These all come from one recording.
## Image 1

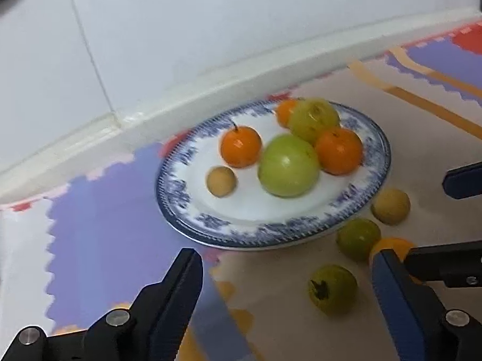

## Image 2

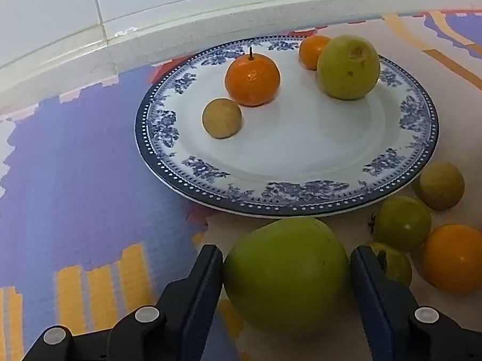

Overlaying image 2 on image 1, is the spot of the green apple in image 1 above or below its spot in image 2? below
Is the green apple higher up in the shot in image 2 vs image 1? yes
